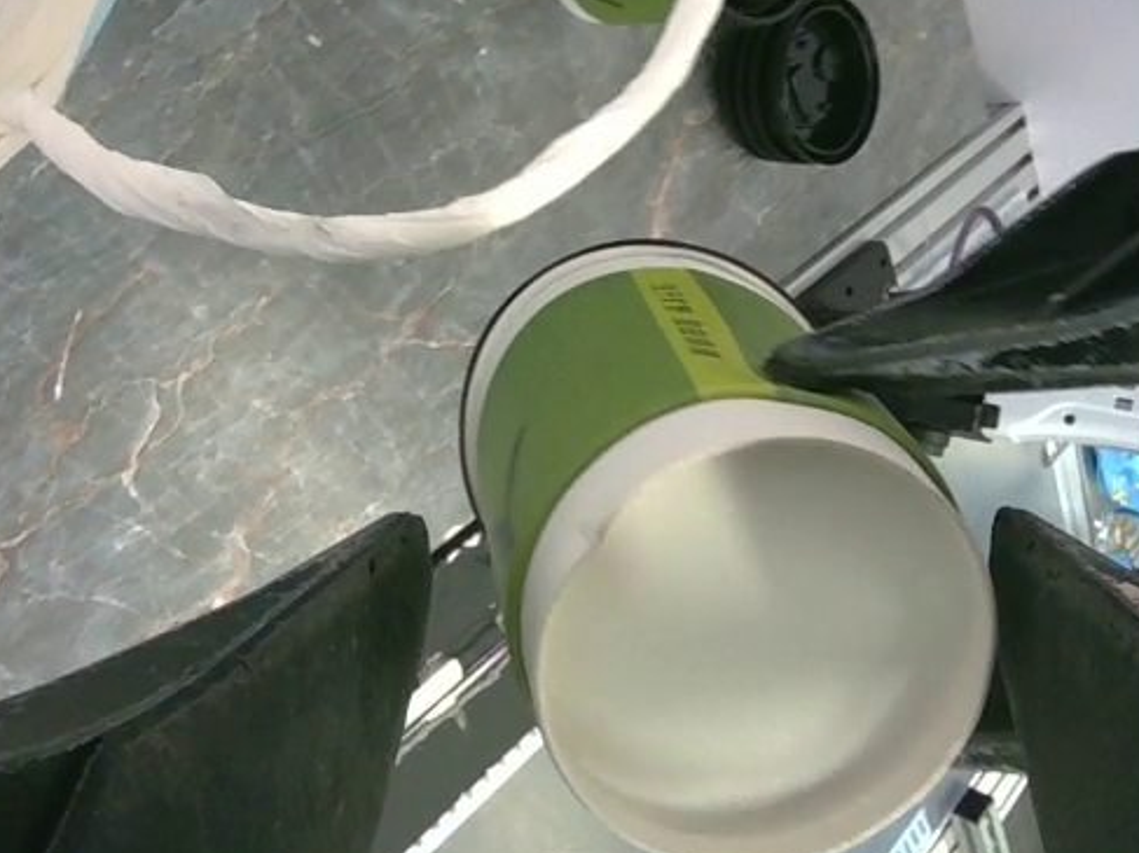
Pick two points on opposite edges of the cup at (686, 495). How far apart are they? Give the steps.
Real span: about 10.5 cm
Endpoints: (568, 259), (859, 840)
Span in the image = sqrt((859 - 568)^2 + (840 - 259)^2) = 650 px
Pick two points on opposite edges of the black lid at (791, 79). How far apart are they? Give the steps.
Real span: about 9.6 cm
Endpoints: (714, 79), (878, 79)
Span in the image = 878 - 714 = 164 px
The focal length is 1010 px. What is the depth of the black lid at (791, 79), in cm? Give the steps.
Depth = focal length * real span / span in the image = 1010 * 9.6 / 164 = 59.1 cm
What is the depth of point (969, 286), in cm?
16.4
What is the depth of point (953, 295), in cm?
16.2
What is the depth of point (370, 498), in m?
0.46
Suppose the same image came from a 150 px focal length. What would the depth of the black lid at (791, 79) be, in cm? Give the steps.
Depth = focal length * real span / span in the image = 150 * 9.6 / 164 = 8.8 cm
